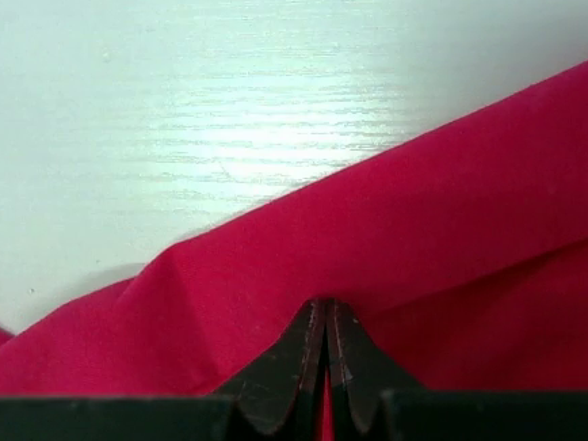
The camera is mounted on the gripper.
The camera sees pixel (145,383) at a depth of 15.5 centimetres.
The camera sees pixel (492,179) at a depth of 12.5 centimetres.
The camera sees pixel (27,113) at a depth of 16.7 centimetres.
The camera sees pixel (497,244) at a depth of 12.8 centimetres.
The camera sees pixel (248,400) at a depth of 7.7 centimetres.
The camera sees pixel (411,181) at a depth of 13.2 centimetres.
